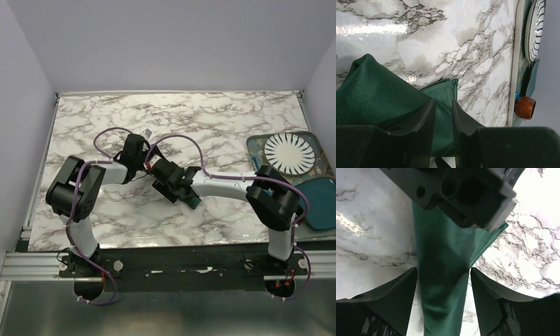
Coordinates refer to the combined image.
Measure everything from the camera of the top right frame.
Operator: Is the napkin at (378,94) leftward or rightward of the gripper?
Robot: left
